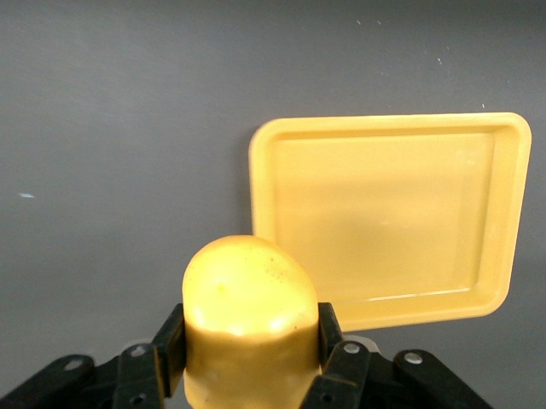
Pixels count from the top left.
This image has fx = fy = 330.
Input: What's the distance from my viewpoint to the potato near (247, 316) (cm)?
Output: 13.5cm
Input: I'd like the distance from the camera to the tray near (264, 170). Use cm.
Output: 36.1cm
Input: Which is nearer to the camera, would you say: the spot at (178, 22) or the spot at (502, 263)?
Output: the spot at (178, 22)
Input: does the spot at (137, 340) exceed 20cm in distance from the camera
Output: yep
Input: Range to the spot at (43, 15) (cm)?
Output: 32.5cm
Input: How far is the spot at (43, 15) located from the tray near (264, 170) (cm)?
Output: 26.7cm
